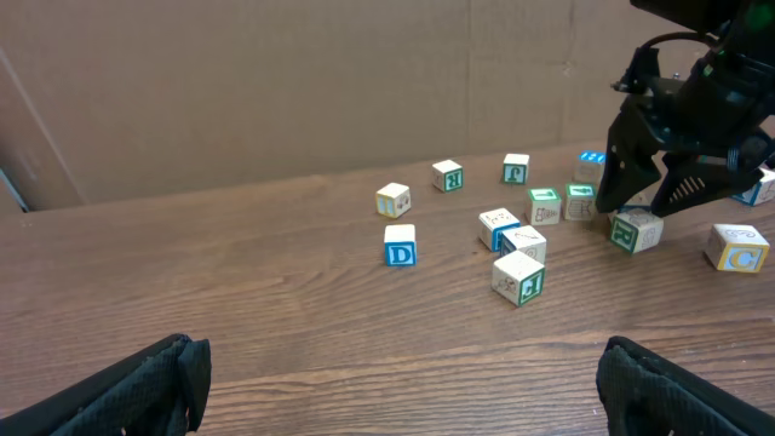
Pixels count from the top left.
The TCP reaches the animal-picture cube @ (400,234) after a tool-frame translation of 0.4 inches to the right, 4.4 inches down and 10.6 inches forward.
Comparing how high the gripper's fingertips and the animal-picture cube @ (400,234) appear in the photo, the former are lower.
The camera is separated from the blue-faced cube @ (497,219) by 15.5 inches.
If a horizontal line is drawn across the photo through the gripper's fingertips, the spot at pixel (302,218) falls above it.
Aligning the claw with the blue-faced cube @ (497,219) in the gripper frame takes 4.3 inches to the right and 4.0 inches down.
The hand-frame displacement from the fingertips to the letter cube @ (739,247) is 11.6 inches to the right, 3.7 inches down and 8.4 inches forward.
